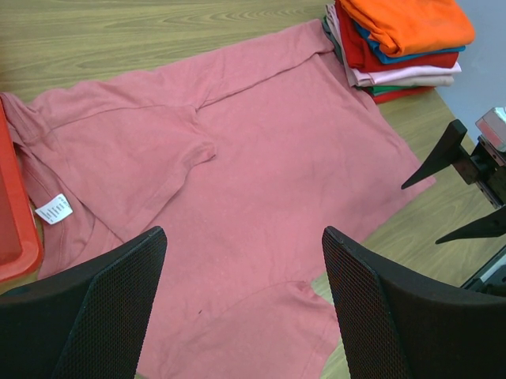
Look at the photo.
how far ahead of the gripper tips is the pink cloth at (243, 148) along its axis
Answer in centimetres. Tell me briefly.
The pink cloth at (243, 148): 28.3 cm.
